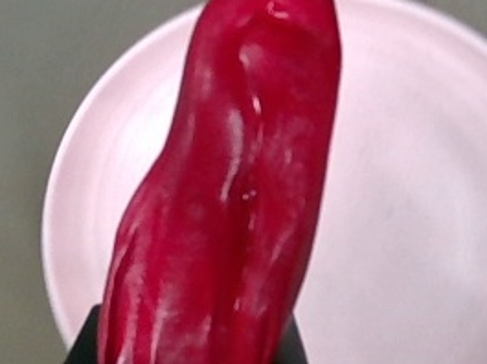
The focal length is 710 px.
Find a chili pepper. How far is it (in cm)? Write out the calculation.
Pixel: (214, 245)
Opposite edges: (119, 231), (304, 269)
Span in pixels = √((304 − 119)² + (269 − 231)²) = 189 px
Physical span ≈ 3.2 cm
Distance from the camera = focal length × physical span / span in pixels = 710 × 3.2 / 189 = 12.0 cm
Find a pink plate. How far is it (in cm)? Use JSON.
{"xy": [449, 291], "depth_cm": 26.8}
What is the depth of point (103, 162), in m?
0.266
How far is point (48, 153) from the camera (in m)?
0.286
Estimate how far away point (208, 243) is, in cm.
11.6
